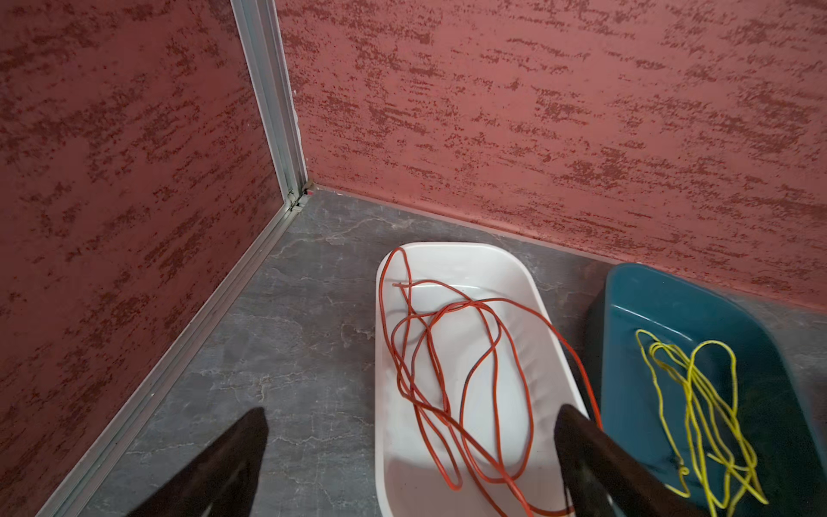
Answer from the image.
[request] Stitching this image onto the left end of a panorama, would the aluminium corner post at 272,112 sit nearer the stitch line than the far edge? Return JSON.
[reply] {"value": "no"}
[request] Which side edge, left or right, would the aluminium corner post at 272,112 leave the frame through if it took the longest horizontal path out? Return JSON.
[reply] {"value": "right"}
